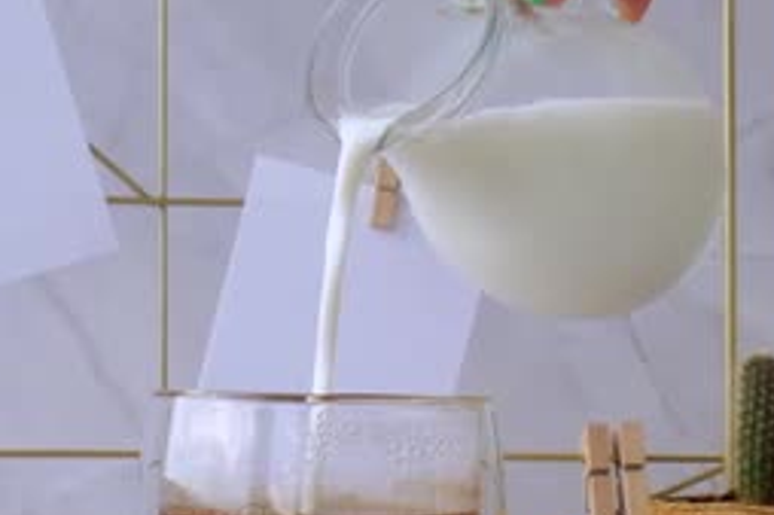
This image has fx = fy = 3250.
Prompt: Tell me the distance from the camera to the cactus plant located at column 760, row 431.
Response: 35.6 in.

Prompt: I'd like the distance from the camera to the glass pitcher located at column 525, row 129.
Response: 33.2 in.

